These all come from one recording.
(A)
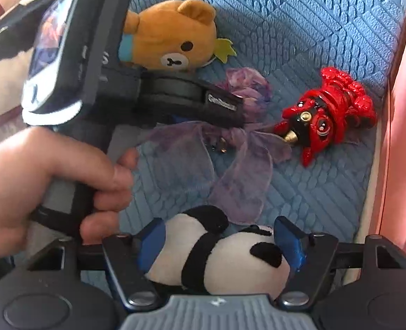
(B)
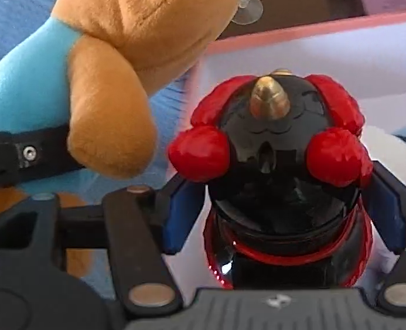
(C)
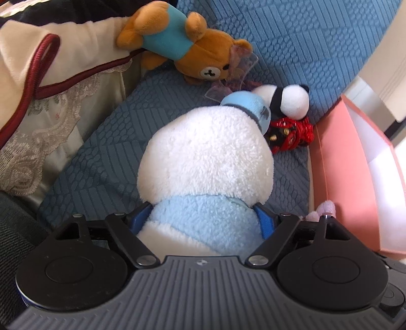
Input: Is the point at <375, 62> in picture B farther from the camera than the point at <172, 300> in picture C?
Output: yep
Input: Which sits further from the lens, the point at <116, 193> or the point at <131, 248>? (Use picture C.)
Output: the point at <116, 193>
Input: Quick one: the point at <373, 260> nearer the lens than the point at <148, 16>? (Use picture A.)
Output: yep
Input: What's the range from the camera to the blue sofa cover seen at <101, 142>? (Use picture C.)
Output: 248 millimetres
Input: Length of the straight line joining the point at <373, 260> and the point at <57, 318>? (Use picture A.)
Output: 92 millimetres
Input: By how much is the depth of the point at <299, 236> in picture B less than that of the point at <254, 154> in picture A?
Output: 129 millimetres
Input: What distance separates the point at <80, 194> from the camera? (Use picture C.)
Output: 204 millimetres
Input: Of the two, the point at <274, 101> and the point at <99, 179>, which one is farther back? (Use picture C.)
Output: the point at <274, 101>
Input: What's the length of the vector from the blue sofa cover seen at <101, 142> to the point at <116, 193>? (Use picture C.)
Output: 83 millimetres
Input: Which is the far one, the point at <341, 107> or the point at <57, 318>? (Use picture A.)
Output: the point at <341, 107>
